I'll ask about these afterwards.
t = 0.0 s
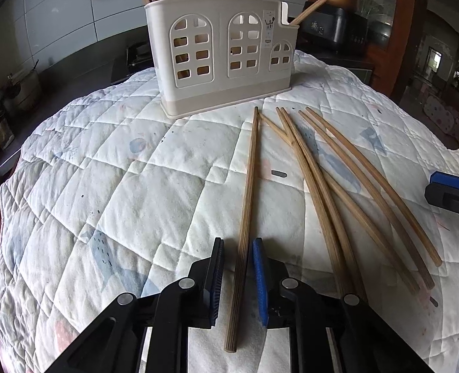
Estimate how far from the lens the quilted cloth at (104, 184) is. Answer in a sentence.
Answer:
Seen from the camera, the quilted cloth at (104, 184) lies at a depth of 16.7 cm.
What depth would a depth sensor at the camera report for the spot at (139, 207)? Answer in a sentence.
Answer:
The spot at (139, 207) lies at roughly 14.9 cm from the camera.
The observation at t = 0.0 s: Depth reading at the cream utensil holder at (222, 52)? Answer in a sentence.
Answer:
The estimated depth of the cream utensil holder at (222, 52) from the camera is 19.2 cm.
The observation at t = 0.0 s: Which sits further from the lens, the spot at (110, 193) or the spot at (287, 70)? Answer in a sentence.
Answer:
Out of the spot at (287, 70) and the spot at (110, 193), the one further from the camera is the spot at (287, 70).
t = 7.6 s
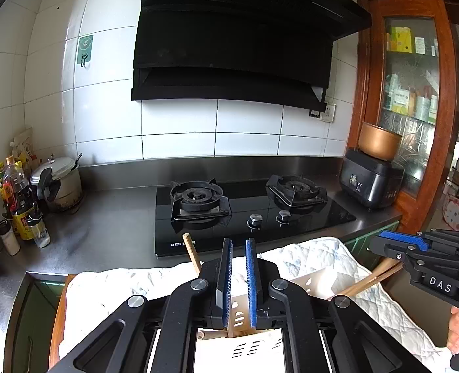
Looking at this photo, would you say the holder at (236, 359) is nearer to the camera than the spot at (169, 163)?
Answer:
yes
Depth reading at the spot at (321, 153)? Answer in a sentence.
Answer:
The spot at (321, 153) appears at a camera distance of 112.2 cm.
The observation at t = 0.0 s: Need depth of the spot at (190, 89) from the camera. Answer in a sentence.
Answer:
The spot at (190, 89) sits 21.3 cm from the camera.
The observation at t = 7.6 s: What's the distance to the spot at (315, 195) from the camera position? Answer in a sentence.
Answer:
Seen from the camera, the spot at (315, 195) lies at a depth of 81.8 cm.
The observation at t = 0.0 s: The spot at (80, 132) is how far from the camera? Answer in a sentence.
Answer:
The distance from the camera to the spot at (80, 132) is 23.5 cm.
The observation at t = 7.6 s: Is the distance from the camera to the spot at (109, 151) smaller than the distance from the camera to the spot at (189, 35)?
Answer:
no
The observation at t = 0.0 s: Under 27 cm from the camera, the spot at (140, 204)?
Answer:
yes
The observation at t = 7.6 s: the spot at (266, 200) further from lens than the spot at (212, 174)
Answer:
no
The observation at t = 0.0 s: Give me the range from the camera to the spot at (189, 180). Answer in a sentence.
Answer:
In camera coordinates, the spot at (189, 180) has a depth of 16.5 cm.
